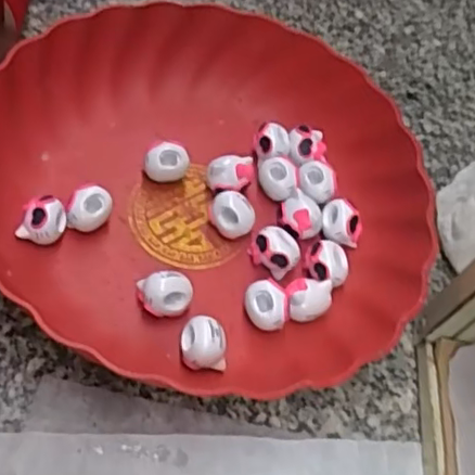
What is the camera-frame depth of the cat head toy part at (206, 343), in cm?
33.1
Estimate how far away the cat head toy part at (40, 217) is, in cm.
35.2
